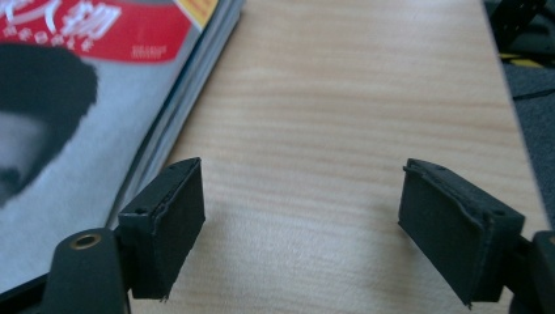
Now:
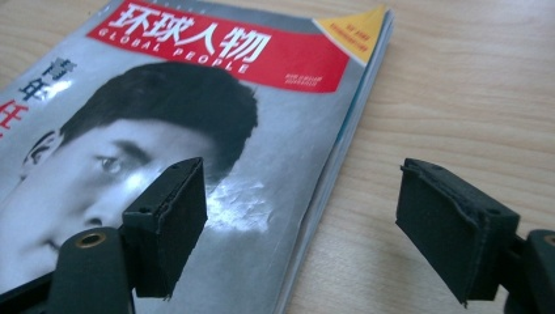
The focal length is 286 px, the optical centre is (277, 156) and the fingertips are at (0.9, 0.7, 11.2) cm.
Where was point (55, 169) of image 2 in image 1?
out of view
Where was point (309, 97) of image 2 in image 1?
[151, 68]
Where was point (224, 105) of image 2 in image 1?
[60, 85]
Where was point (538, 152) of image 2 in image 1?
[370, 102]
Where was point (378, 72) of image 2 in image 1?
[230, 38]
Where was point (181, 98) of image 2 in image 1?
[10, 82]
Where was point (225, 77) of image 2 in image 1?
[66, 56]
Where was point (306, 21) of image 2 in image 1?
out of view
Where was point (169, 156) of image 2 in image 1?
out of view
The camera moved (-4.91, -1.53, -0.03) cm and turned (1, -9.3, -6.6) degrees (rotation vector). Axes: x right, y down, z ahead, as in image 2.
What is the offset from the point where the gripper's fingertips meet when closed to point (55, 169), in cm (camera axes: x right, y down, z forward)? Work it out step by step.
In image 1: out of view, so can't triangulate
Depth ~ 14.1 cm
Right of the camera ~ -11.1 cm
Down from the camera ~ 0.6 cm
Offset = (right, down, depth) - fingertips = (-11.1, 0.6, 14.1) - (0.9, 0.7, 11.2) = (-12.0, -0.1, 2.9) cm
Between the fingers? no
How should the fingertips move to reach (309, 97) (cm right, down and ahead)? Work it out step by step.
In image 1: (151, 68)
Lens distortion: small
With the camera's turn undone = (151, 68) rotated by (-1, 9.3, 6.6) degrees = (213, 67)
Shift in x = 213 - 309 = -96 px
Pixels from centre = 213 - 277 = -64 px
Depth = (focal length * move right - pixels from centre * move ahead) / shift = (286 * (-4.91) - (-64) * (-0.03)) / (-96) = (-1404.26 - 1.92) / (-96) = -1406.18 / (-96) = 14.6 cm
Right of the camera = (x - centre x) * depth / focal length = (309 - 277) * 14.6 / 286 = 1.6 cm
Down from the camera = (y - centre y) * depth / focal length = (97 - 156) * 14.6 / 286 = -3.0 cm
Offset = (right, down, depth) - fingertips = (1.6, -3.0, 14.6) - (0.9, 0.7, 11.2) = (0.7, -3.7, 3.4) cm
Between the fingers? no
